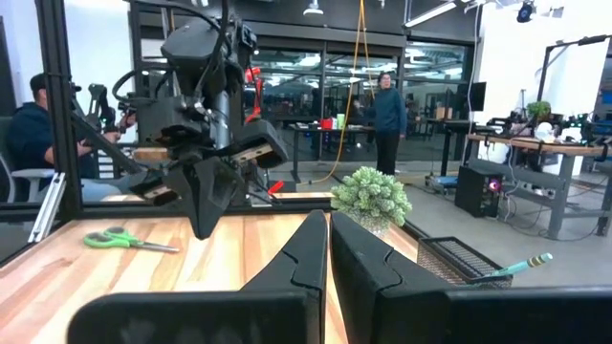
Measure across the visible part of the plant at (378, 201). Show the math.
True span ≈ 13.5 cm
Edge pixels: (343, 180), (404, 218)
Span in the image = √((404 - 343)² + (218 - 180)²) = 72 px
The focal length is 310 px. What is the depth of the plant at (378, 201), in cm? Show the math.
Distance from the camera = focal length · true span / span in the image = 310 · 13.5 / 72 = 58.1 cm
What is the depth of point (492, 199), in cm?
312.7
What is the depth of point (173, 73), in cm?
35.2
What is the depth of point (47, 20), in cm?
59.7
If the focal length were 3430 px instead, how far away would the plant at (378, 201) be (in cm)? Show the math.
Distance from the camera = focal length · true span / span in the image = 3430 · 13.5 / 72 = 643.1 cm
